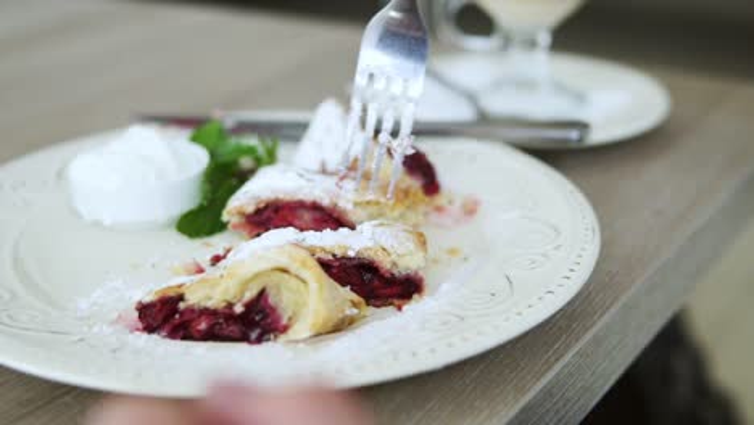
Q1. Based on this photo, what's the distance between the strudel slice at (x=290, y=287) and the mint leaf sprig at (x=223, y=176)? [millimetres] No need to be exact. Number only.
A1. 125

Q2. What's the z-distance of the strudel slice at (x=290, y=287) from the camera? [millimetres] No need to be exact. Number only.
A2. 447

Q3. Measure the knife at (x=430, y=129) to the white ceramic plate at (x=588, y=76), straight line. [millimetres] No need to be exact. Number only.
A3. 168

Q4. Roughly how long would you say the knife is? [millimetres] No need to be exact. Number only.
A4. 202

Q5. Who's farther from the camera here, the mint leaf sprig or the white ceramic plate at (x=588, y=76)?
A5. white ceramic plate

